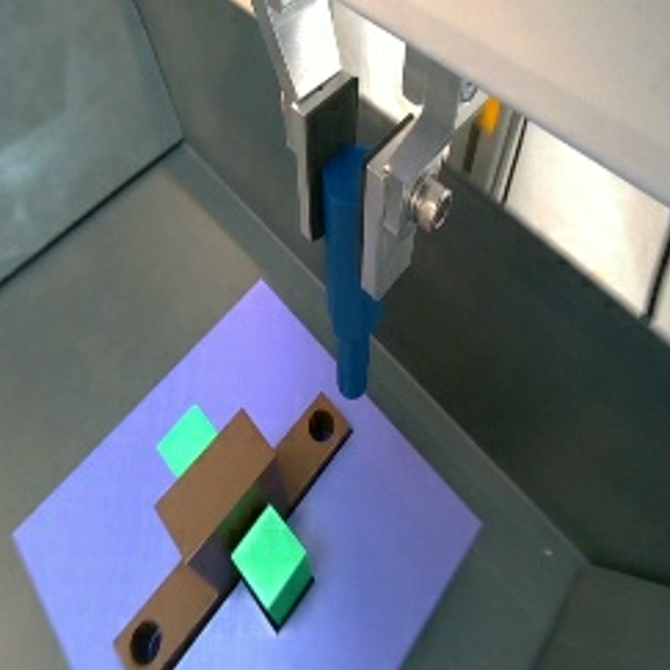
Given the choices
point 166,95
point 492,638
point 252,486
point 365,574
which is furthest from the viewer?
point 166,95

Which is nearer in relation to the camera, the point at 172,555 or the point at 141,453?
the point at 172,555

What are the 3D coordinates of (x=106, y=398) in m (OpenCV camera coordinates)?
(-0.210, 0.044, 0.392)

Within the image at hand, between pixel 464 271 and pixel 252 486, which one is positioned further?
pixel 464 271

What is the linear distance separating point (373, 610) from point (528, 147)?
0.308 metres

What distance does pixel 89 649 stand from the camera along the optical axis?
0.264m

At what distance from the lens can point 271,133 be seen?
0.406m

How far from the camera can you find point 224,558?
0.801 ft

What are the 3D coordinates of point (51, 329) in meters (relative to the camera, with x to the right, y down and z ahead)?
(-0.282, -0.004, 0.422)

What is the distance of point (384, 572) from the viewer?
0.283 metres

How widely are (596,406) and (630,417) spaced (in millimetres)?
19

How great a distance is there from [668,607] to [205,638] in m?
0.296

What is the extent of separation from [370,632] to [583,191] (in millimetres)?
315

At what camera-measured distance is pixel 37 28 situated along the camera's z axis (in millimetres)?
450

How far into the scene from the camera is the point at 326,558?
28.6cm

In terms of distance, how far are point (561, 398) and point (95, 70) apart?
1.745 feet

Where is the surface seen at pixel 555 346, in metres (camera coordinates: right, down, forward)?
(0.150, 0.006, 0.293)

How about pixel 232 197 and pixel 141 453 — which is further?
pixel 232 197

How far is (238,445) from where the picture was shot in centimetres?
23.5

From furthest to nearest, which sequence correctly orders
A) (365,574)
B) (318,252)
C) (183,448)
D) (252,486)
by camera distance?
(318,252) > (365,574) > (183,448) > (252,486)

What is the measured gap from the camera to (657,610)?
281 millimetres

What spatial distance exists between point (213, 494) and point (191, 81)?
38.3 cm

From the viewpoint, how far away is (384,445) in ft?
1.041
